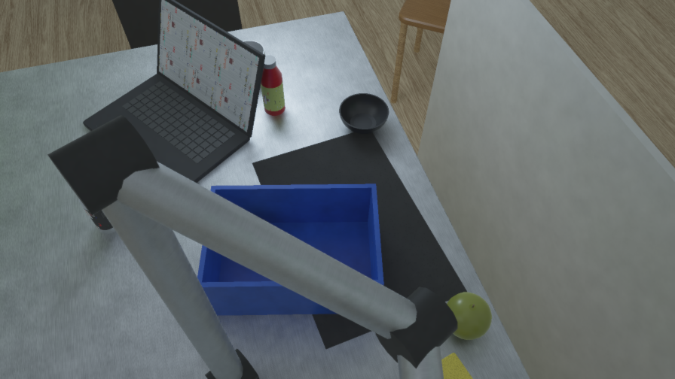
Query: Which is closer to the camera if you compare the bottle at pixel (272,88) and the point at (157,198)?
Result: The point at (157,198)
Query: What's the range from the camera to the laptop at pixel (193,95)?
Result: 120.8 cm
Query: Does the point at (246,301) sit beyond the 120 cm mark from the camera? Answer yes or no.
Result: No
